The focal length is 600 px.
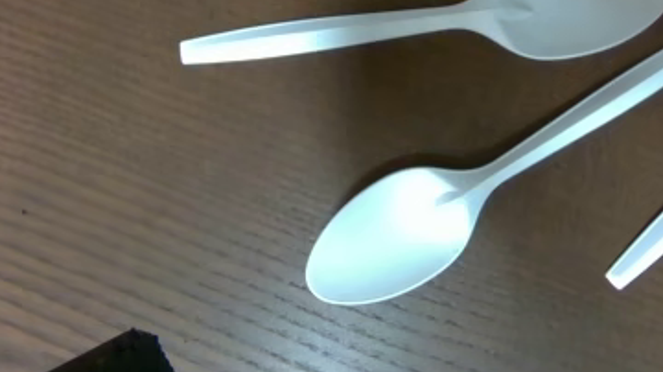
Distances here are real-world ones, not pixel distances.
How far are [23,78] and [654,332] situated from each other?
0.244 metres

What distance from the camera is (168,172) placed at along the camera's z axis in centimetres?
22.6

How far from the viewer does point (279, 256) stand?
0.221m

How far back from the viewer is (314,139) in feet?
0.709

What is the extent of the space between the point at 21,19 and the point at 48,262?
0.287ft

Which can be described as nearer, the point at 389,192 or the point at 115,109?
the point at 389,192

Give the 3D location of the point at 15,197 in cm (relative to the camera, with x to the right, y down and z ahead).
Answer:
(-11.1, 0.4, 23.7)

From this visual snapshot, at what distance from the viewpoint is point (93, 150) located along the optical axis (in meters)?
0.231

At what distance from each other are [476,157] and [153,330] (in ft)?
0.430

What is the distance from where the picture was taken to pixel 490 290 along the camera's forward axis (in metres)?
0.209

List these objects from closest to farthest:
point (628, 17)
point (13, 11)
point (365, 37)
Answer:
1. point (628, 17)
2. point (365, 37)
3. point (13, 11)

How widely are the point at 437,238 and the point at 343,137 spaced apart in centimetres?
4.9

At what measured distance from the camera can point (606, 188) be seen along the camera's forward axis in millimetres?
199

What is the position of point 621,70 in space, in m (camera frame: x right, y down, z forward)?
(0.102, -0.040, 0.195)

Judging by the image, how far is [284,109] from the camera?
21.7 centimetres

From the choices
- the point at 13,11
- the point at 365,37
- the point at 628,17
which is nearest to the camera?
the point at 628,17

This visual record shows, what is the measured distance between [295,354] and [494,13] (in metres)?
0.139

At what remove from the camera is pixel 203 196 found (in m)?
0.225

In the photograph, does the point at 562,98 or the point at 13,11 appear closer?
the point at 562,98

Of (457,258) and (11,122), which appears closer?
(457,258)

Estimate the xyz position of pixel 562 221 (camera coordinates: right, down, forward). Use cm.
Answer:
(8.2, 1.3, 20.3)

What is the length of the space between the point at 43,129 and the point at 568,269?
19.4 centimetres

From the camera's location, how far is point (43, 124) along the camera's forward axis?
0.765 feet
